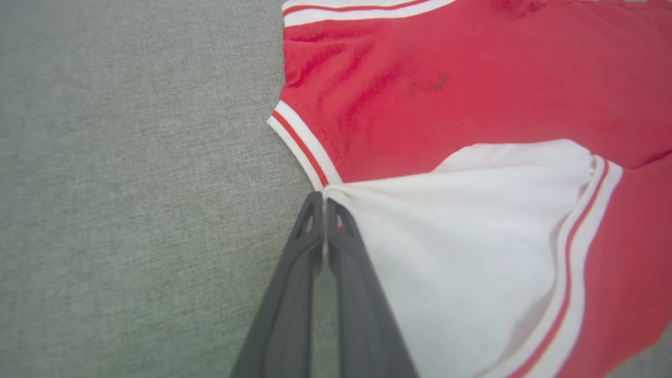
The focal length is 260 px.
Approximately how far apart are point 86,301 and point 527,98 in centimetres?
26.3

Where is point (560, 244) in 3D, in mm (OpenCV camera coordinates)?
(112, 32, 124)

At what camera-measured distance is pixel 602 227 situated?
0.430 ft

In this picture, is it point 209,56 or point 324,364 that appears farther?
point 209,56

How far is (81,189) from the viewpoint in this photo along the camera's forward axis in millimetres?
118

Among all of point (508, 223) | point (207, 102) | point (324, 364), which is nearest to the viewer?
point (324, 364)

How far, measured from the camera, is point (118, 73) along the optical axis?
5.85 inches

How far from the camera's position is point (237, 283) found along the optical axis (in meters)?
0.109

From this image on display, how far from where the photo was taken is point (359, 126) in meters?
0.142

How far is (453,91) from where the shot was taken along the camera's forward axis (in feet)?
0.534

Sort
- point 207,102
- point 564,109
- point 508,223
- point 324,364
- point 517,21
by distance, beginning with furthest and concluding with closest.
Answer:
point 517,21
point 564,109
point 207,102
point 508,223
point 324,364

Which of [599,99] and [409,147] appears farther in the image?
[599,99]

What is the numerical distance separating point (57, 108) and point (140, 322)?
13.1cm

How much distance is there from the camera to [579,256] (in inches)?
4.87

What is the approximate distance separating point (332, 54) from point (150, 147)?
0.115m

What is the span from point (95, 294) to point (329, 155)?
11.9cm

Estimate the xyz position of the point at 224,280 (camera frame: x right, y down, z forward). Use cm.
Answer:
(-4.8, 4.3, 10.9)

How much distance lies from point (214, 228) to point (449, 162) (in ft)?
0.406

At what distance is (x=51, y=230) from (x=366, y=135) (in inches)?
6.20

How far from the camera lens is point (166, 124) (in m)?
0.136

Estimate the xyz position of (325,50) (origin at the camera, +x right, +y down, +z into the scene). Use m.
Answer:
(-0.007, -0.081, 0.157)

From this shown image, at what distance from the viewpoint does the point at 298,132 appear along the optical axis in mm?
135

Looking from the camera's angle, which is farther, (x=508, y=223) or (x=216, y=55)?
(x=216, y=55)
